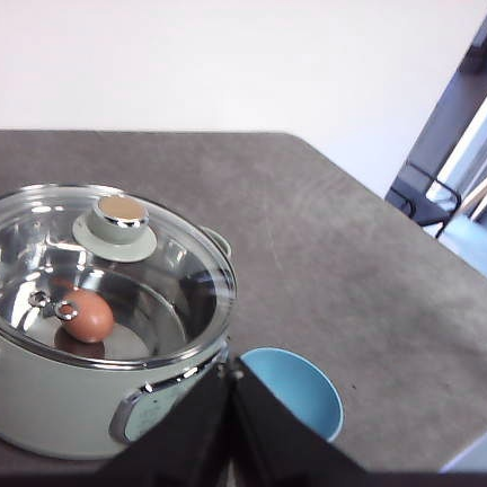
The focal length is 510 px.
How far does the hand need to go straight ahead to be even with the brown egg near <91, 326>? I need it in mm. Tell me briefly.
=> The brown egg near <91, 326>: 295 mm.
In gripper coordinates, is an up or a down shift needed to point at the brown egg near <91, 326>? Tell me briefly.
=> The gripper should go down.
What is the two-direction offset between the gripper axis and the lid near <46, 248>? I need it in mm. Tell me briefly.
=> Move the gripper 176 mm left and 81 mm down.
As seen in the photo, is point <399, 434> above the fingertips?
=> No.
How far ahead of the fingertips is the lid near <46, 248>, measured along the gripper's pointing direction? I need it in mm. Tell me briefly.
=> 357 mm forward.
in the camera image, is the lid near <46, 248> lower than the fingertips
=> No.
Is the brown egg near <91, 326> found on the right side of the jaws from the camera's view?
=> No
